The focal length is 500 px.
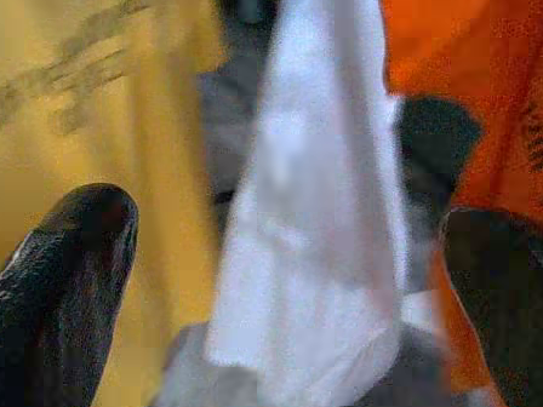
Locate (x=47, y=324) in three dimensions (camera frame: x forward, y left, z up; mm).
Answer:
(61, 28, -15)

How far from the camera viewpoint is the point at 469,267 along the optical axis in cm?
9.4

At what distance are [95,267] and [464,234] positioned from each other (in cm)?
6.8

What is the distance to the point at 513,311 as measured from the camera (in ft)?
0.257

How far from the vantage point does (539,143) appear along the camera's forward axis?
30.6cm

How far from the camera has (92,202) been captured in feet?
0.283

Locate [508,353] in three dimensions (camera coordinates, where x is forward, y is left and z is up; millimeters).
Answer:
(79, -37, -24)

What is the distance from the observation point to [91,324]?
75 mm

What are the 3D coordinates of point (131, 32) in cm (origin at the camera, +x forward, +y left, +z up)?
(40.3, 11.7, 14.3)

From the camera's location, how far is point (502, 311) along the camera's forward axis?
8.1 centimetres

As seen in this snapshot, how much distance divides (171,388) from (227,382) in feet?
0.308

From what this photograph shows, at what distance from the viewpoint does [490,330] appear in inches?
3.33

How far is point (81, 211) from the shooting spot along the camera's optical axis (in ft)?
0.269

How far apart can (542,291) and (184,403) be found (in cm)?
82.6

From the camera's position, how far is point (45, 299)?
6.2 centimetres

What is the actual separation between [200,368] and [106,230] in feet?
2.711
